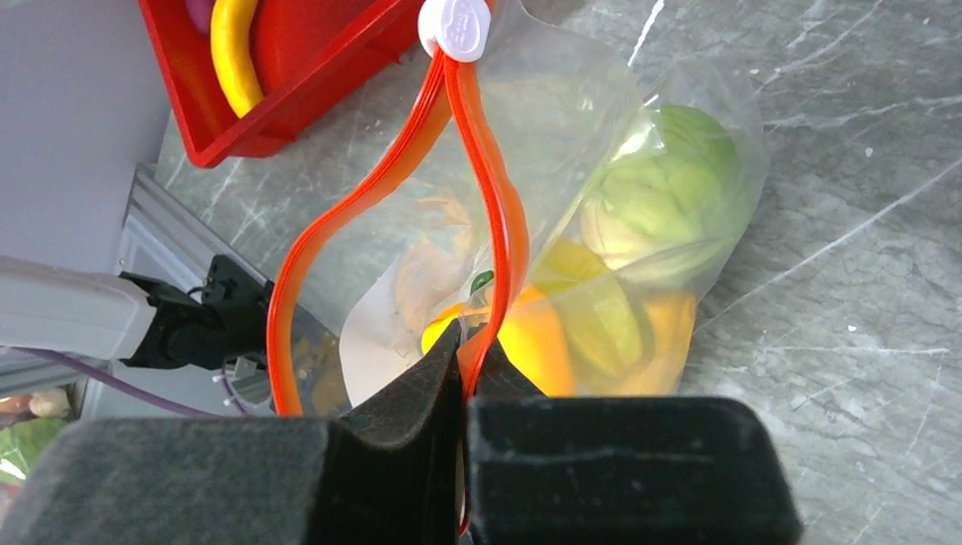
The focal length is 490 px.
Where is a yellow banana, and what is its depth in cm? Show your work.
Position in the image: (230, 57)
Edges: (212, 60), (250, 57)
Span in pixels = sqrt((250 - 212)^2 + (60 - 57)^2) = 38 px
Physical span: about 3.7 cm
Depth = focal length * physical span / span in pixels = 490 * 3.7 / 38 = 47.7 cm
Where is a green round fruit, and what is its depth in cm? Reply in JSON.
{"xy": [663, 199], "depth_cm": 27.7}
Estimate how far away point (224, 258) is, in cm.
56.1
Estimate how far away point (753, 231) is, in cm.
32.4
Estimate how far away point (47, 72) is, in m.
0.518
